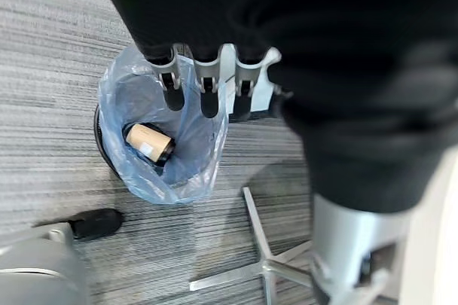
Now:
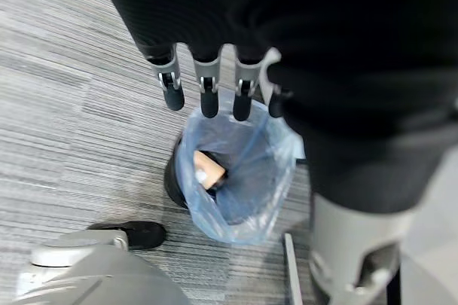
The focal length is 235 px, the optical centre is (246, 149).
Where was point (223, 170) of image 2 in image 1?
[168, 139]
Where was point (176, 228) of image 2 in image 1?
[133, 207]
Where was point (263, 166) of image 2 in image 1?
[202, 125]
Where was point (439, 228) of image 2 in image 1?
hidden
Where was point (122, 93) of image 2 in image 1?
[35, 74]
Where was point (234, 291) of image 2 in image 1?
[204, 250]
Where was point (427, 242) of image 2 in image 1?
hidden
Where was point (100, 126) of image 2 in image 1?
[17, 116]
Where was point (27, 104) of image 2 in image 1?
out of view
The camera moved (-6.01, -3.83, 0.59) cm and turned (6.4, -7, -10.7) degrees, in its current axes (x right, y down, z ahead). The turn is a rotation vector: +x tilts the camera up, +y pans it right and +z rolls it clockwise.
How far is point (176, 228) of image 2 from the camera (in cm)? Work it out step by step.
Same point in image 1: (133, 207)
Lens distortion: small
Without the rotation = (133, 207) rotated by (-6.4, 7, 10.7) degrees = (153, 213)
Parallax in x = 153 − 176 = -23 px
Pixels from centre = 153 − 246 = -93 px
Depth = (focal length × move right − pixels from centre × move ahead) / parallax = (235 × (-6.01) − (-93) × 0.59) / (-23) = (-1412.35 − (-54.87)) / (-23) = -1357.48 / (-23) = 59.0 cm
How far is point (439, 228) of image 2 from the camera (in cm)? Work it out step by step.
Same point in image 1: hidden, so can't triangulate
Depth ≈ 72.3 cm
